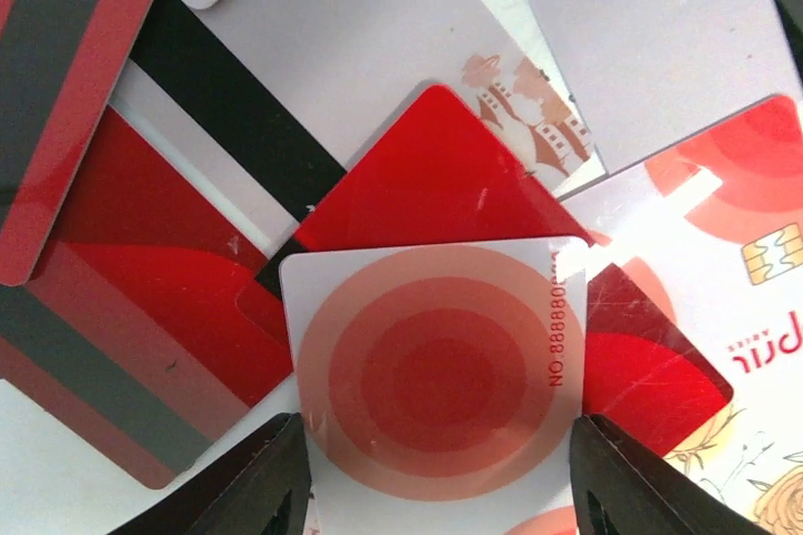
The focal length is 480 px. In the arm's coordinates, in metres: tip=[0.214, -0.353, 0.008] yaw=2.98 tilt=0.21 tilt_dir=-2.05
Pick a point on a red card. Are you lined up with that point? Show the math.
Red card: at (46, 49)
Going straight down, the gripper lands at: (442, 437)
Offset right in the image ≈ -0.064 m
Offset up in the image ≈ 0.073 m
Image right, in the arm's axes = (cos(yaw), sin(yaw)) = (cos(2.98), sin(2.98)) = (-0.987, 0.161)
Image up, in the arm's axes = (-sin(yaw), cos(yaw)) = (-0.161, -0.987)
Move = offset right * image right + offset up * image up = -0.064 * (-0.987, 0.161) + 0.073 * (-0.161, -0.987) = (0.051, -0.082) m
Target = tip + move = (0.214, -0.353) + (0.051, -0.082) = (0.265, -0.435) m
Distance to move = sqrt(0.051^2 + (-0.082)^2) = 0.097 m
Lined up (within 0.02 m)? 0.097 >= 0.02, so no
